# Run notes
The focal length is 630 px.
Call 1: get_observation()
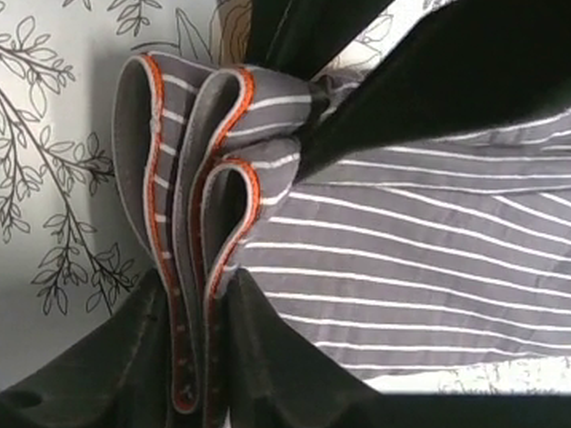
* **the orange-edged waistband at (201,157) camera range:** 12.3 centimeters
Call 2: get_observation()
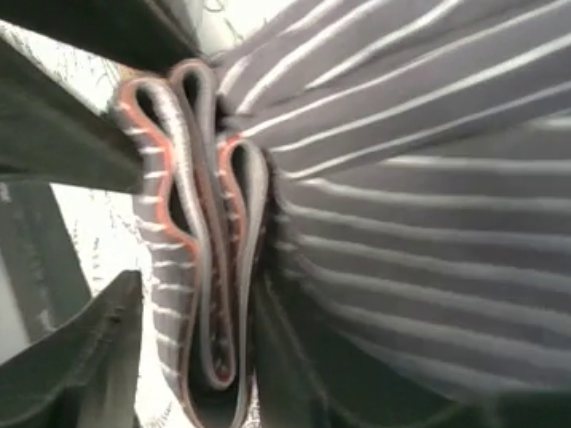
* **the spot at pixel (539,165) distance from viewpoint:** 10.8 centimeters
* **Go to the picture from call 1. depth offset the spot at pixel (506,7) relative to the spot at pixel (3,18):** -3.3 centimeters
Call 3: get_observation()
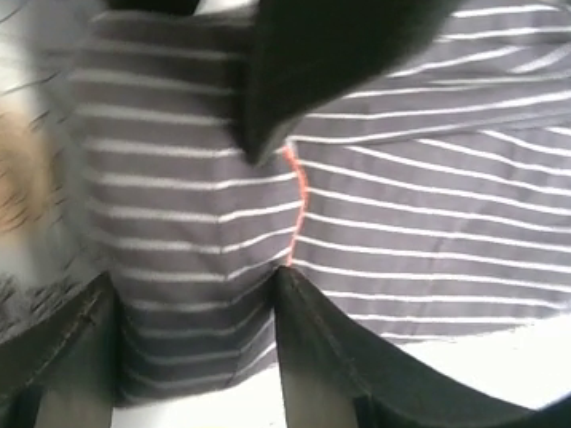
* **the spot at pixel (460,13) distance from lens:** 18.6 centimeters
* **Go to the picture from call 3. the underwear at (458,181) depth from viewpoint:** 19.0 centimeters
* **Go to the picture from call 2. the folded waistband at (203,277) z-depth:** 14.0 centimeters
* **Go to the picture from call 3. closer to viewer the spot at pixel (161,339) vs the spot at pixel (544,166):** The spot at pixel (161,339)
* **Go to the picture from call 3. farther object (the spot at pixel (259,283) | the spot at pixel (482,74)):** The spot at pixel (482,74)
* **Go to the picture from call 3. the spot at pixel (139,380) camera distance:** 14.2 centimeters
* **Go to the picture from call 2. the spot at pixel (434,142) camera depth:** 12.1 centimeters
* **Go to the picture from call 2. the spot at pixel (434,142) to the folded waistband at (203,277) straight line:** 5.7 centimeters
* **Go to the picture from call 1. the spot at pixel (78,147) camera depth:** 13.4 centimeters
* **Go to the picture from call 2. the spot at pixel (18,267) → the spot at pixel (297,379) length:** 30.4 centimeters
